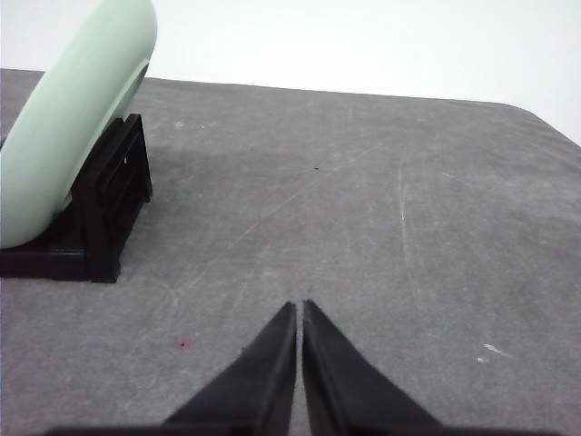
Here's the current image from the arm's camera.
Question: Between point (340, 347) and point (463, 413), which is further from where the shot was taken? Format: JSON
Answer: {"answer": "point (463, 413)"}

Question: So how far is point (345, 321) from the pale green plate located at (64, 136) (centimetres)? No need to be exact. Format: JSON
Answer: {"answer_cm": 20}

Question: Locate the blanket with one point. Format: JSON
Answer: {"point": null}

